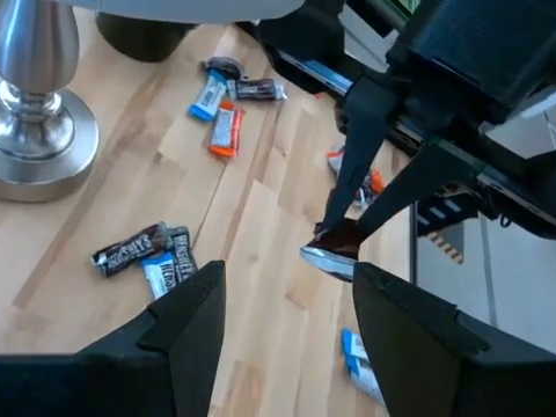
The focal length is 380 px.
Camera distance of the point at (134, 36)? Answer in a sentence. In this image, the depth of the point at (134, 36) is roughly 45.4 centimetres.
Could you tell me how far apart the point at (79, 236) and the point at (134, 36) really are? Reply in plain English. Straight-line distance, the point at (79, 236) to the point at (134, 36): 26.1 centimetres.
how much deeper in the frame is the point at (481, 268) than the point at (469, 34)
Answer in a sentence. The extra depth of the point at (481, 268) over the point at (469, 34) is 237.4 centimetres.
